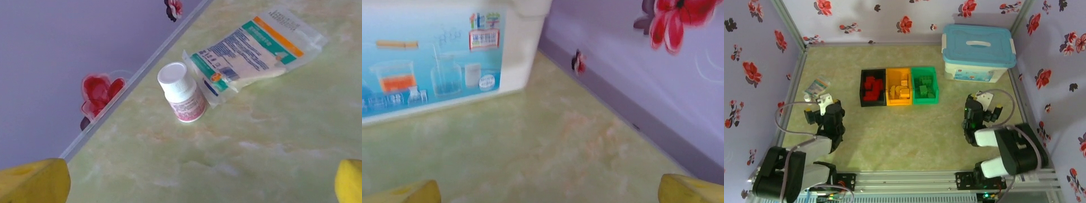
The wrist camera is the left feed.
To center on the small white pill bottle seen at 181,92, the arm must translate left.
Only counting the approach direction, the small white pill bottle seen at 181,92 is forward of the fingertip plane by 11.1 centimeters.
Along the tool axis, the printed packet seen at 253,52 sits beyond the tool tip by 17.7 centimeters.
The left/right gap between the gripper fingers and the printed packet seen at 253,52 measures 5.0 centimeters right.
